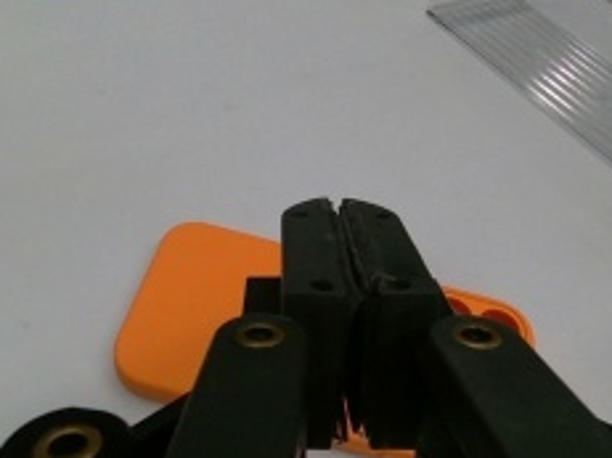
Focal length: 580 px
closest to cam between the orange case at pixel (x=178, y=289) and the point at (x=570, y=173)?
The orange case at pixel (x=178, y=289), I think.

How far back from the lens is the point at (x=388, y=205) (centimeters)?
Depth: 28.1 cm.

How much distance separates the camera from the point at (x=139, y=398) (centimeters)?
19.4 cm, roughly.

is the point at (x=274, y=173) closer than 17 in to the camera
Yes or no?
yes

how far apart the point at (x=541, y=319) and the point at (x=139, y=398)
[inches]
Approximately 6.7 in.

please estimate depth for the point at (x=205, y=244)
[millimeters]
Roughly 231 mm from the viewpoint.

